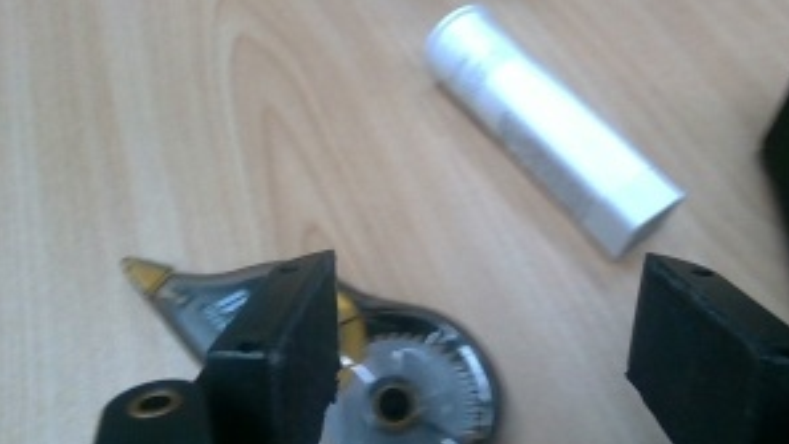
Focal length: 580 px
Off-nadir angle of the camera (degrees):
35
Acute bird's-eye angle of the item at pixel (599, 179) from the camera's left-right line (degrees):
54
